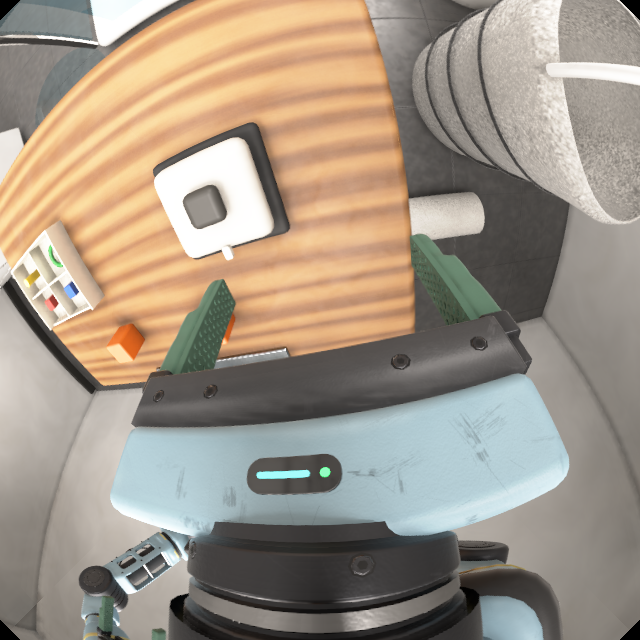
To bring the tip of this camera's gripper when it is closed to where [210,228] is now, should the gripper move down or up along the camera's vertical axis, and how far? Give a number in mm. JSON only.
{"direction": "up", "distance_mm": 57}

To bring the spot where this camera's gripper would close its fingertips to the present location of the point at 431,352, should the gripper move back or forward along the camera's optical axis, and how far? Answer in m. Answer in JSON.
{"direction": "back", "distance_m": 0.091}

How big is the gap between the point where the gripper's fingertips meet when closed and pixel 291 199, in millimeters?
136

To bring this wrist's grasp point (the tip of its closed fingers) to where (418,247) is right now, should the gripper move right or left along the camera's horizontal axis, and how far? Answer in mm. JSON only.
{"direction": "right", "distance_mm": 52}

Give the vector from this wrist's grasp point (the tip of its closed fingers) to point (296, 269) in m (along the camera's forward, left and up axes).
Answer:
(0.150, 0.025, 0.029)

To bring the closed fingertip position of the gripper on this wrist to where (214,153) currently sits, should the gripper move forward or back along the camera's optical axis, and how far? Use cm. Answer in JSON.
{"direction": "forward", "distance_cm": 2.9}

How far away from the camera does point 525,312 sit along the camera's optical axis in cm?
138.9

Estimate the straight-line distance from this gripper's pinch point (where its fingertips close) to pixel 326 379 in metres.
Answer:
0.099

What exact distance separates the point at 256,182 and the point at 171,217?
90 millimetres

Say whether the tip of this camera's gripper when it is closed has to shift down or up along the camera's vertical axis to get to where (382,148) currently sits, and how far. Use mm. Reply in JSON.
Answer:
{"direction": "up", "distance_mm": 135}

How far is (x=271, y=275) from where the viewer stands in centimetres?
30.5

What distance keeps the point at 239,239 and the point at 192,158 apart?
3.54 inches

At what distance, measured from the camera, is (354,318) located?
350 mm

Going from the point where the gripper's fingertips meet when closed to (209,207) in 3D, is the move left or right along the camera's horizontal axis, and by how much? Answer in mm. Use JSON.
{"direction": "left", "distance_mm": 91}

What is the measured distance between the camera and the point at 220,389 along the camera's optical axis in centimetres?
6.6

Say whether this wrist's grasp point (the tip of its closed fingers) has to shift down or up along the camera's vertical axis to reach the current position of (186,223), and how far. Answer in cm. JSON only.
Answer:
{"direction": "up", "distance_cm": 6.3}

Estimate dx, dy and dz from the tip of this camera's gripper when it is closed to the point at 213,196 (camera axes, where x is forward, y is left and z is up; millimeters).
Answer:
(40, 86, 73)

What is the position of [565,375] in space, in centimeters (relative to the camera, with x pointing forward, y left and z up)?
(105.5, -144.7, -32.7)

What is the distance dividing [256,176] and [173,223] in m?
0.093

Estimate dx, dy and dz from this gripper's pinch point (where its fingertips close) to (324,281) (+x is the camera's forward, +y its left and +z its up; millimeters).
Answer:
(162, -7, 17)
